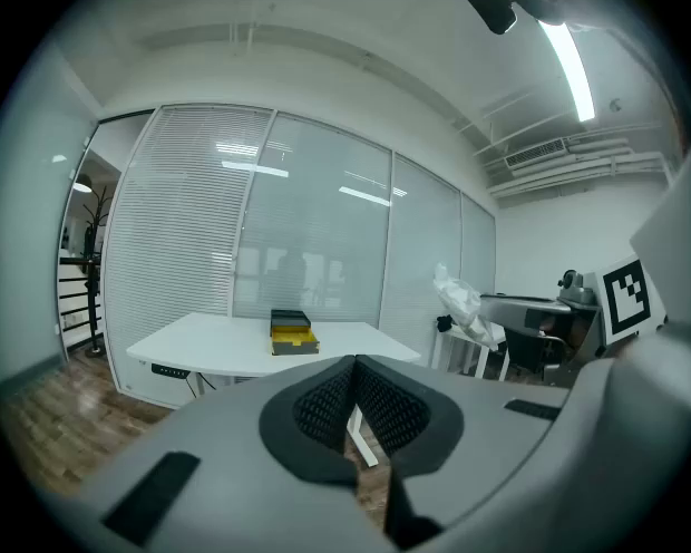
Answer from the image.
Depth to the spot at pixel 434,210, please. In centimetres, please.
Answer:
157.5 cm
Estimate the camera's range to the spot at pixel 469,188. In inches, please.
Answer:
75.0 in
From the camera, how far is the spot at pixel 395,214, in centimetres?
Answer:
138.1 cm
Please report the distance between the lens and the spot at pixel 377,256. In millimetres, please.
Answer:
1309 mm
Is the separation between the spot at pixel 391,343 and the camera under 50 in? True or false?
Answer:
true
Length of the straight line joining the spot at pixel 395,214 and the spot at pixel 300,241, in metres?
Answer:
0.842 m
